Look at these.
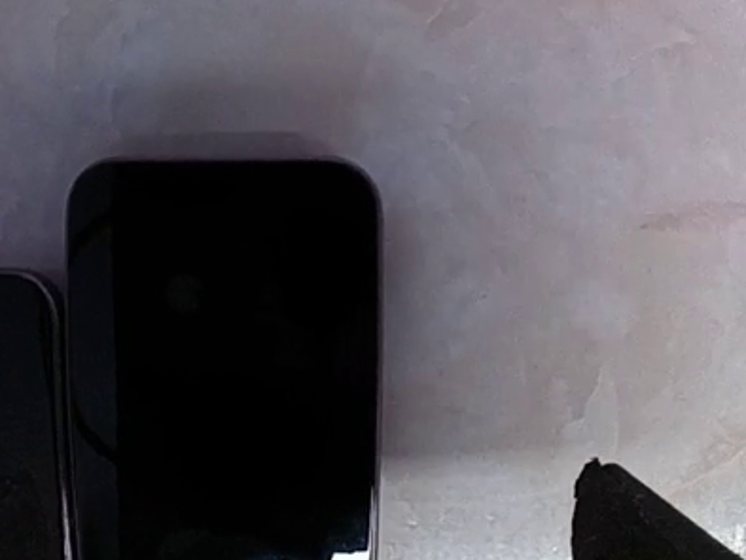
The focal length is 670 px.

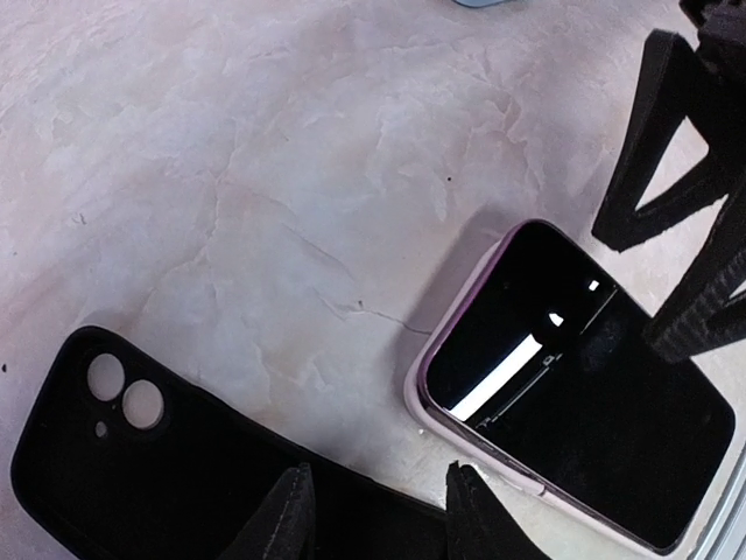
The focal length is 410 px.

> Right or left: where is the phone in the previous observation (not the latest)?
left
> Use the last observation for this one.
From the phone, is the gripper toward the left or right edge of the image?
left
